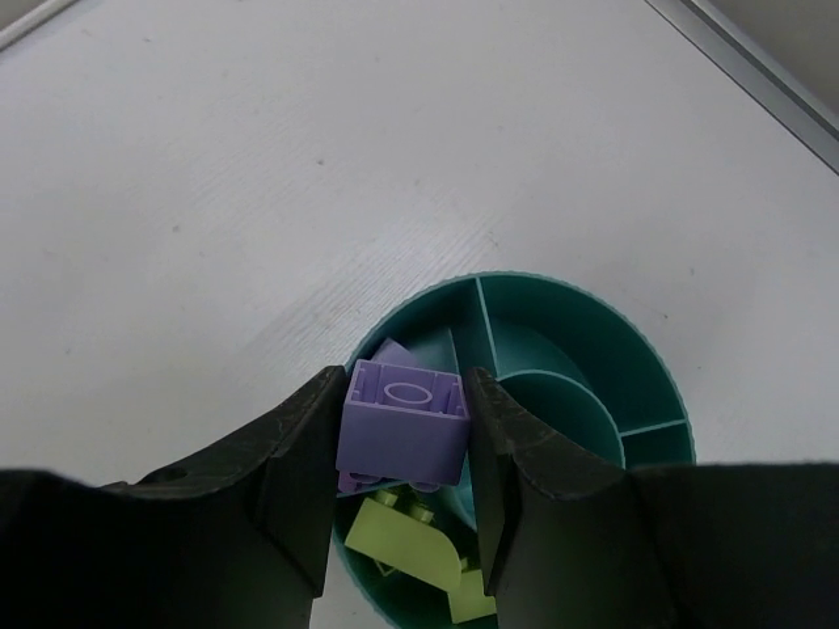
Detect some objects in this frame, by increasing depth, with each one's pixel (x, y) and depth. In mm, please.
yellow-green toy block: [395, 539], 195 mm
teal round divided container: [570, 359], 275 mm

